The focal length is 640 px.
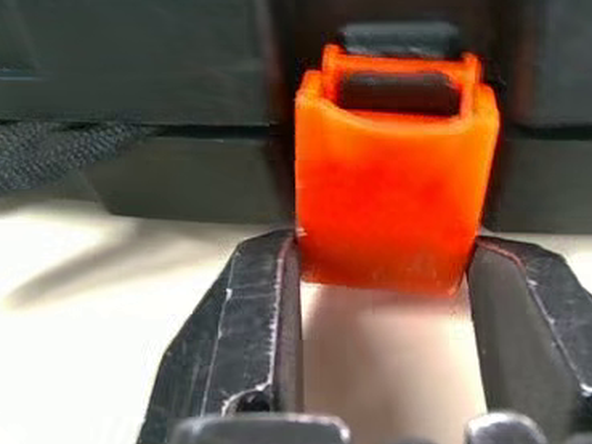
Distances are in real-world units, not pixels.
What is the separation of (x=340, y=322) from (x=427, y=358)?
0.017 m

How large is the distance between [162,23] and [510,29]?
47mm

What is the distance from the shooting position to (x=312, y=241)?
98 mm

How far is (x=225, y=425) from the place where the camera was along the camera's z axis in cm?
5.6

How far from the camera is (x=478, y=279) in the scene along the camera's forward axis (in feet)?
0.314

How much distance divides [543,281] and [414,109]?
0.030m

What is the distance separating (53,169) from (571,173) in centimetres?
8.2

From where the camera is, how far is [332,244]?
97 millimetres

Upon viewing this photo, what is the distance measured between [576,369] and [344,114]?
1.69 inches

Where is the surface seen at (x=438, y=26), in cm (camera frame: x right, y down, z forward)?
(2.0, -2.8, 8.9)

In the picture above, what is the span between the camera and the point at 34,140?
4.06 inches

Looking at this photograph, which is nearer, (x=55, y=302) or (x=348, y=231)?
(x=348, y=231)

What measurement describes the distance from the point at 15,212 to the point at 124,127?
0.058m

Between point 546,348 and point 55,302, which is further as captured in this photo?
point 55,302

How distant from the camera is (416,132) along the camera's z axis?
0.082m

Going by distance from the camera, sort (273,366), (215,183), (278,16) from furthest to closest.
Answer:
(215,183), (278,16), (273,366)

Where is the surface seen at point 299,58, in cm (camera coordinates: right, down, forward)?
(0.1, -2.5, 9.6)

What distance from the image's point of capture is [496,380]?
0.085m

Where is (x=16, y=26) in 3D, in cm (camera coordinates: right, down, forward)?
(-4.0, -2.8, 9.4)

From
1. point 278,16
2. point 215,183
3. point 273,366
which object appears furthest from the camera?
point 215,183

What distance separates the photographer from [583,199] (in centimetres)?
10.3

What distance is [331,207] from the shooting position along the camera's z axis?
0.303ft

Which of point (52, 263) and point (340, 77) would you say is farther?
point (52, 263)
